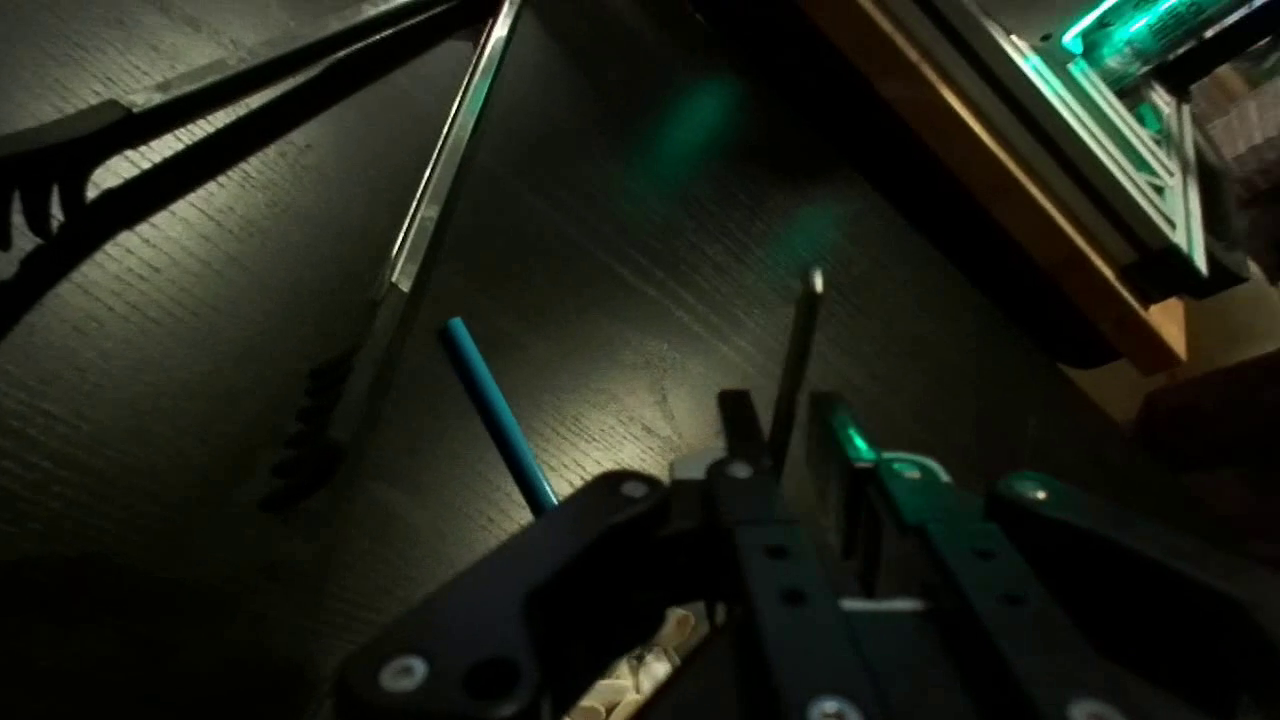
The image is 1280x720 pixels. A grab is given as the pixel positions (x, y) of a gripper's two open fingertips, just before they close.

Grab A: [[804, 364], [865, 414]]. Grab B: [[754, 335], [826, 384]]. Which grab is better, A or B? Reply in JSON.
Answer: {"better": "B", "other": "misses"}

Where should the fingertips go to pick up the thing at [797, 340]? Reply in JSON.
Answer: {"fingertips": [[774, 312], [819, 344]]}

